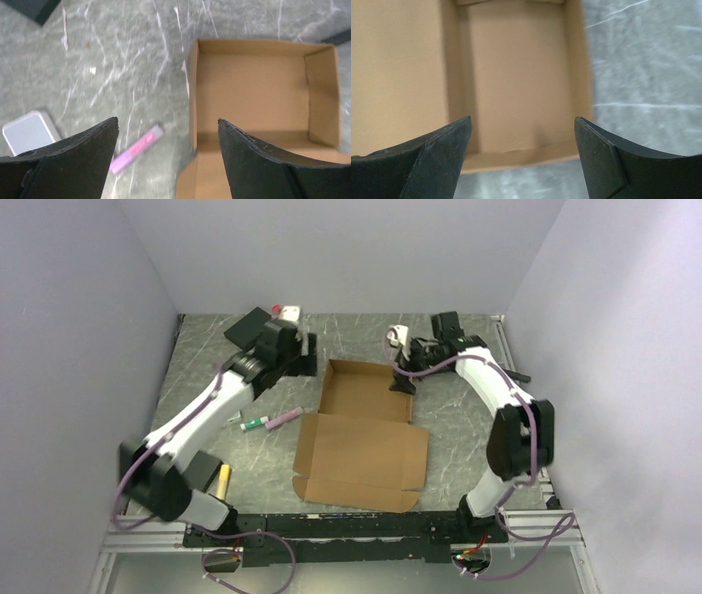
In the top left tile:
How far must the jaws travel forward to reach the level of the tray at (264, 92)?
Around 0.170 metres.
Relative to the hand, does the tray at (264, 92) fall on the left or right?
Right.
